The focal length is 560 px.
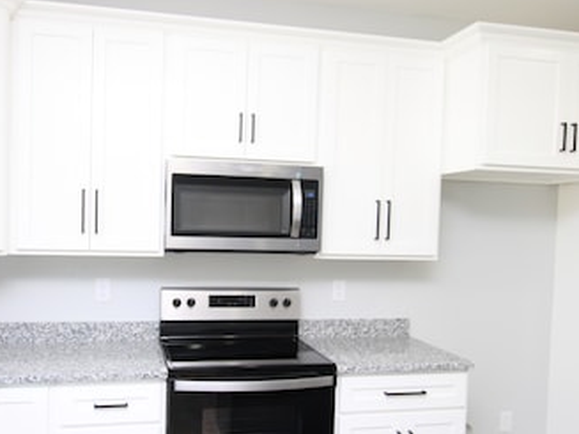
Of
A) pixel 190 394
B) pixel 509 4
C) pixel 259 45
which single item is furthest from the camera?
pixel 509 4

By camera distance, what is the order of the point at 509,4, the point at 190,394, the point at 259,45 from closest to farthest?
the point at 190,394
the point at 259,45
the point at 509,4

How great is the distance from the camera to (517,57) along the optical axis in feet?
9.07

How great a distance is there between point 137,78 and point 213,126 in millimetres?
390

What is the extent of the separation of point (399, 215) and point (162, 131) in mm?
1213

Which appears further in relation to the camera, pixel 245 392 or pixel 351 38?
pixel 351 38

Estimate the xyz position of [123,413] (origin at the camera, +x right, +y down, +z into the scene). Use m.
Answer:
(-0.68, 0.80, 2.15)

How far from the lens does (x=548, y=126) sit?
2.80 m

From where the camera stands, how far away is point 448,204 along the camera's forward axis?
327 centimetres

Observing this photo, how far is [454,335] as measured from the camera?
10.8 feet

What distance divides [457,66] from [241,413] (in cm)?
193

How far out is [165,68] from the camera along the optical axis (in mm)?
2477

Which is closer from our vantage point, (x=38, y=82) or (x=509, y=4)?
(x=38, y=82)

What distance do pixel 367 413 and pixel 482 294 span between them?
4.09 ft

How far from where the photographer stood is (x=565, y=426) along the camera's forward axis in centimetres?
333

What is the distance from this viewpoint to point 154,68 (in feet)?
8.08

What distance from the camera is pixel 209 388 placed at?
2.19 m

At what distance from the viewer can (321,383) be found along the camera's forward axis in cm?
235

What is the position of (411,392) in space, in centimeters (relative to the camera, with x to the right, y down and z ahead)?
(54, 79, 253)

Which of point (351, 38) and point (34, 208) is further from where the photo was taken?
point (351, 38)

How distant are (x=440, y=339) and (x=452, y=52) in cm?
154

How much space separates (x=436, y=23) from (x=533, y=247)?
4.62 feet

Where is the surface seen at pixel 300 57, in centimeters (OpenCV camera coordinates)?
(4, -73, 266)
